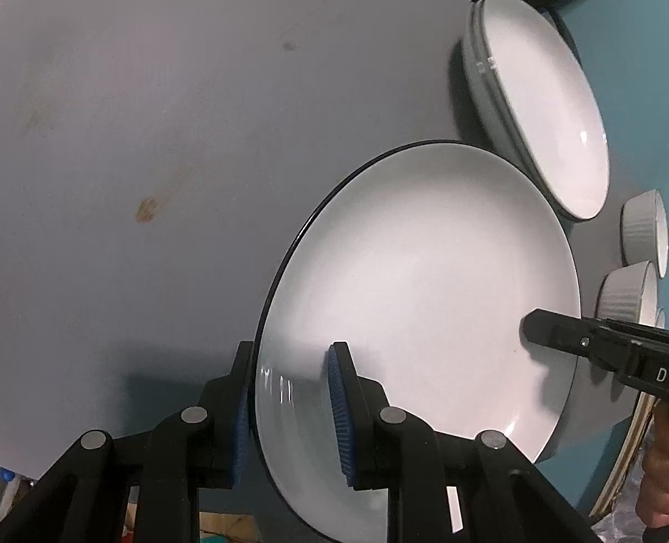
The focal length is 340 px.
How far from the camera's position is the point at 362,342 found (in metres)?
0.133

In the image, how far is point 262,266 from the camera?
13.6 cm

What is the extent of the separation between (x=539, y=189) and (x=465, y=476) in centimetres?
16.3

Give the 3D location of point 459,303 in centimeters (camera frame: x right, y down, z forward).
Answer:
(5.8, 1.5, 14.8)

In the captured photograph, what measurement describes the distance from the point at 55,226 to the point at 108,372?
0.064 meters

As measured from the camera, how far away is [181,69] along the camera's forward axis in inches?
4.58

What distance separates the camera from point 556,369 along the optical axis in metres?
0.154

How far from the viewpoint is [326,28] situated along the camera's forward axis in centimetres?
14.4

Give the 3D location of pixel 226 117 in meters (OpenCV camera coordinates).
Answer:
(-0.044, -0.065, 0.127)

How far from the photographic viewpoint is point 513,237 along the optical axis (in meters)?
0.150

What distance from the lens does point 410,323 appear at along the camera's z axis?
141 mm

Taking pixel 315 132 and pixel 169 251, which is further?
pixel 315 132

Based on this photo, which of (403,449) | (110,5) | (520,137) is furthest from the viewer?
(520,137)

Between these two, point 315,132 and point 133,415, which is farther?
point 315,132

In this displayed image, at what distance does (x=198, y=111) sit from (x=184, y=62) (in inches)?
1.06

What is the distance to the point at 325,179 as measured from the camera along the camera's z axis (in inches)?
5.76

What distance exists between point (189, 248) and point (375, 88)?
0.121m

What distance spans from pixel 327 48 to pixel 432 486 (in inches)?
7.10

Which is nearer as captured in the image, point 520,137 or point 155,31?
point 155,31

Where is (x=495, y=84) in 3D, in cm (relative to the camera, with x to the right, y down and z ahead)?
(8.9, -9.7, 14.5)

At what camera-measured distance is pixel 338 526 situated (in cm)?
10.2

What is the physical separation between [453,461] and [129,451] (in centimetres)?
7.9

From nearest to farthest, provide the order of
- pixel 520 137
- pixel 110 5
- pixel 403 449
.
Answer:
pixel 403 449, pixel 110 5, pixel 520 137
